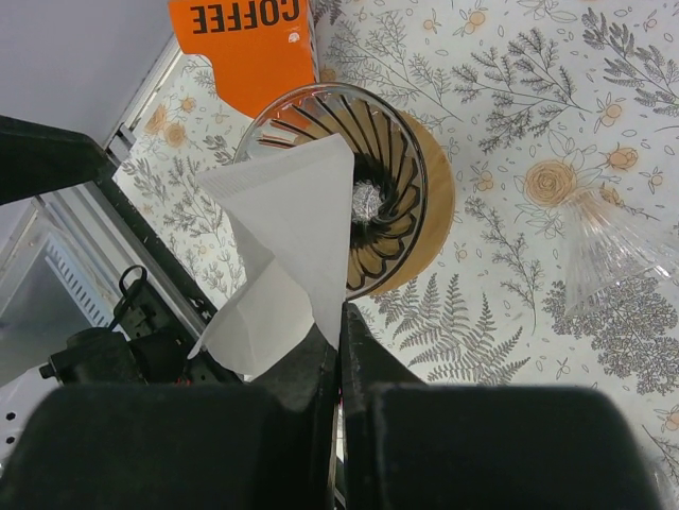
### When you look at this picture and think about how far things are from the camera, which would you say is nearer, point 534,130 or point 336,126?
point 336,126

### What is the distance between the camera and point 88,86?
50.2 centimetres

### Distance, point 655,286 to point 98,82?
62.5 centimetres

